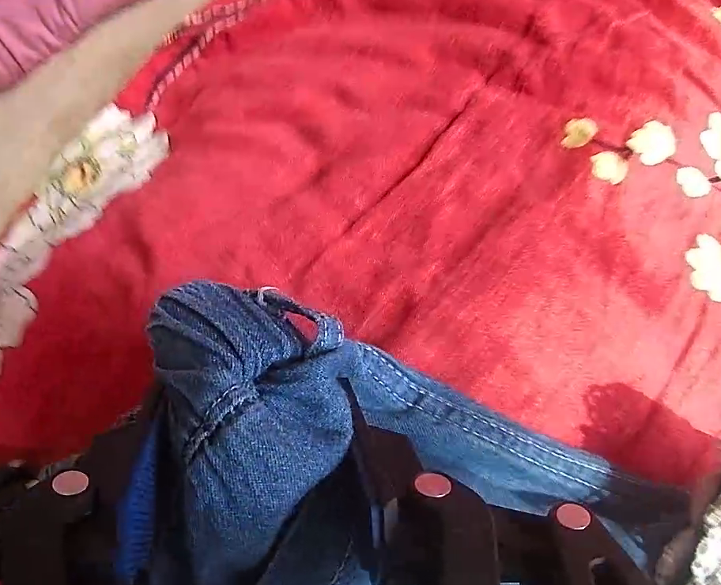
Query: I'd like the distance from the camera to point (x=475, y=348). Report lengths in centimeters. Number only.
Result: 15.7
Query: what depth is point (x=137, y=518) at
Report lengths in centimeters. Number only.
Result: 7.4
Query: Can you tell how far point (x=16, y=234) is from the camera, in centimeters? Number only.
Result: 24.8
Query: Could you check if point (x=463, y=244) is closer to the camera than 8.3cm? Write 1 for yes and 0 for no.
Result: 0
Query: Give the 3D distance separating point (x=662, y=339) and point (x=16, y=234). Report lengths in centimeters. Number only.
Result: 33.8
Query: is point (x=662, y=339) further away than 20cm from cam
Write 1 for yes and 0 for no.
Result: 0
